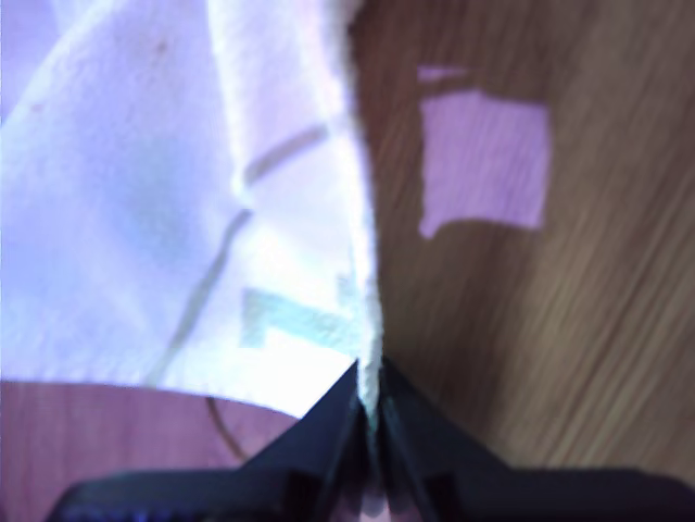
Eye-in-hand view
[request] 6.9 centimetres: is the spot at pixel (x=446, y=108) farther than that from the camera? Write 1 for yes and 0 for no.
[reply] 1
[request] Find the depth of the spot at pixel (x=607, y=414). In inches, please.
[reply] 4.1 inches from the camera.
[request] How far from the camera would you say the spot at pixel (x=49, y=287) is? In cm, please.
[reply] Its depth is about 16.9 centimetres.
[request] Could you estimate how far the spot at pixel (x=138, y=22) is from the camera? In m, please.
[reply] Somewhere near 0.131 metres.
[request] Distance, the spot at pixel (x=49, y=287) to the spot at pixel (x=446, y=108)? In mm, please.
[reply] Somewhere around 145 millimetres.
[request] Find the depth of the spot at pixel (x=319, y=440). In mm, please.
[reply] The depth is 89 millimetres.
